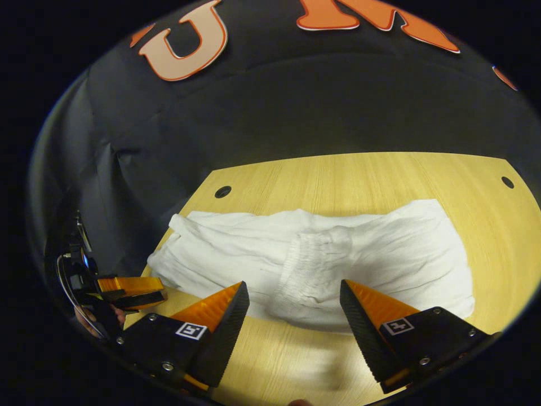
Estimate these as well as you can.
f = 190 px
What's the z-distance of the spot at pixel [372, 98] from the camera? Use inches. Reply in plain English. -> The camera sees the spot at pixel [372, 98] at a depth of 11.3 inches.
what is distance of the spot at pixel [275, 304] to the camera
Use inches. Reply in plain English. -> The depth of the spot at pixel [275, 304] is 8.5 inches.
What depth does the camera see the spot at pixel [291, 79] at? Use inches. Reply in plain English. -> The depth of the spot at pixel [291, 79] is 12.1 inches.
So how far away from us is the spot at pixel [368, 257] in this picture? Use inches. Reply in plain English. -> The spot at pixel [368, 257] lies at roughly 8.2 inches from the camera.
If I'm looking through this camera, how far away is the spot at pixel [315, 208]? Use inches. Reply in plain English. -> In this image, the depth of the spot at pixel [315, 208] is roughly 14.8 inches.
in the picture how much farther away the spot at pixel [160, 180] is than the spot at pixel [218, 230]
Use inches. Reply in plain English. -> Compared with the spot at pixel [218, 230], the spot at pixel [160, 180] is farther from the lens by 11.4 inches.
